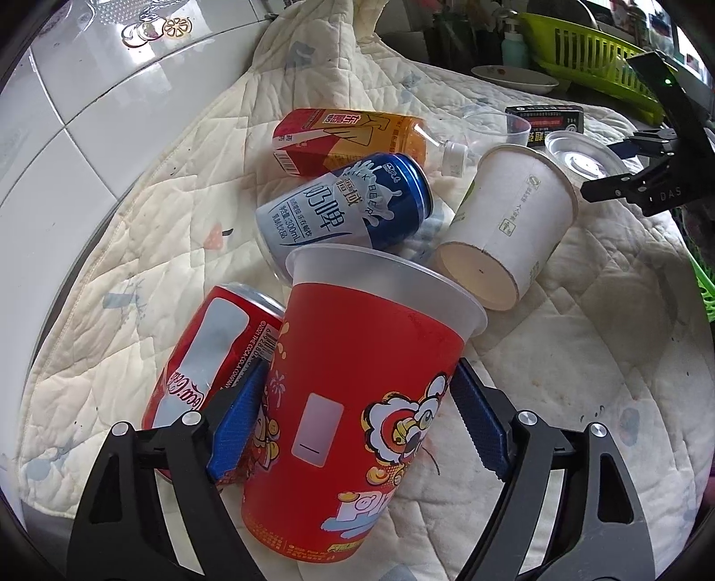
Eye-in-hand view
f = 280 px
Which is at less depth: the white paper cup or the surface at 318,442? The surface at 318,442
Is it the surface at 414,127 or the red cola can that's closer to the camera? The red cola can
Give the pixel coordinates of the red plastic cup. 358,425
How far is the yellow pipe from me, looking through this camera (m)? Not in frame
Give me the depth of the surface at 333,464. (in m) 0.074m
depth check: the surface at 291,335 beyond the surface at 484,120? No
